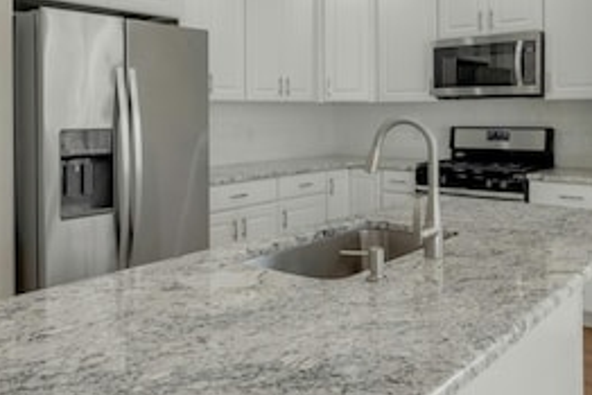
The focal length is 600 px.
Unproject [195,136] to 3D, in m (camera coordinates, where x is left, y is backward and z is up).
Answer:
(0.49, -2.91, 0.31)

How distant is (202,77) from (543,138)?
248cm

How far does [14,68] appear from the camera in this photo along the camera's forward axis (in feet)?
8.01

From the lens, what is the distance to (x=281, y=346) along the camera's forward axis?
1.12m

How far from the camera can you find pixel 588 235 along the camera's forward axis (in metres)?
1.88

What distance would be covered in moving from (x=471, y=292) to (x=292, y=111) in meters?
3.62

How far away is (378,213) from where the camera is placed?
230 cm

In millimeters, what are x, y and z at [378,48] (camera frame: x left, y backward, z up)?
(-625, -4487, 1154)

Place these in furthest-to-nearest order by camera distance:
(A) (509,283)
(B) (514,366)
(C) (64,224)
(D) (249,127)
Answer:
(D) (249,127) > (C) (64,224) > (B) (514,366) > (A) (509,283)

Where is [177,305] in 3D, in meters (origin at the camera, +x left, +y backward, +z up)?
(0.25, -1.33, -0.22)

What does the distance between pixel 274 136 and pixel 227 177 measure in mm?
1122

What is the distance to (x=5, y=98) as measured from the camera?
7.93ft

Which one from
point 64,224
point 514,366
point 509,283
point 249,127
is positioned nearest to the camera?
point 509,283

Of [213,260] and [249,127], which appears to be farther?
[249,127]

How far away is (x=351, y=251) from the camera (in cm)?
190

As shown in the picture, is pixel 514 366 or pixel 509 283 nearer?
pixel 509 283

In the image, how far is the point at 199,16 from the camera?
3.69 meters

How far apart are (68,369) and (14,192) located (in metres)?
1.70

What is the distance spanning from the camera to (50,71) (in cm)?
237

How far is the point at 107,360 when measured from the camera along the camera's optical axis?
106cm

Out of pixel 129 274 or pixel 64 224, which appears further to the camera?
pixel 64 224

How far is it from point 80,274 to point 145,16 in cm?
133

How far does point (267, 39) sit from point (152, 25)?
1542 millimetres
